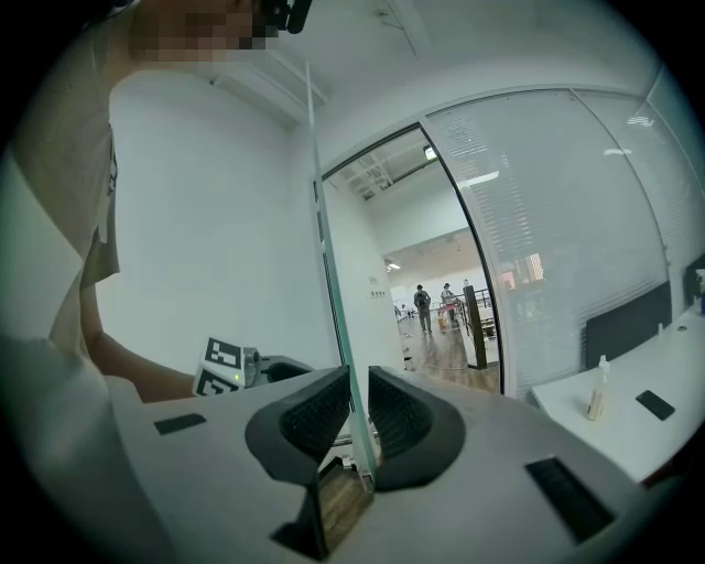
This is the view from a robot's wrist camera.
> Let me know the depth of the spot at 251,340.
33.1 in.
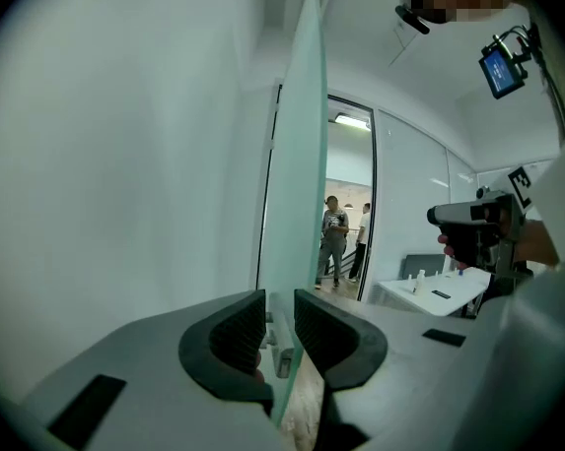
> Let me know the depth of the spot at 410,261.
44.5 in.
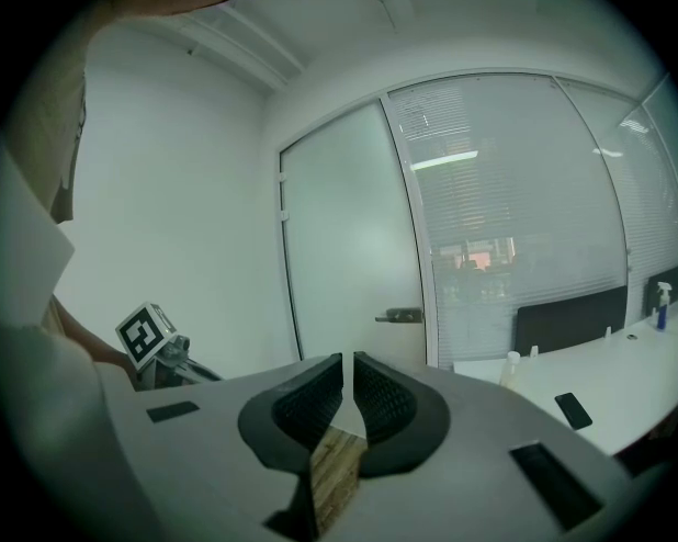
> Let me know the depth of the spot at 451,144.
23.3 in.
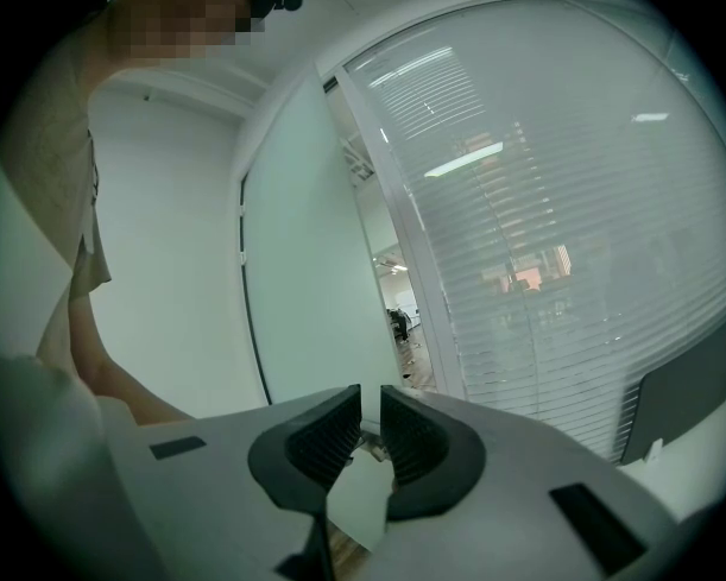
> Let me know the depth of the spot at 334,368.
20.8 in.
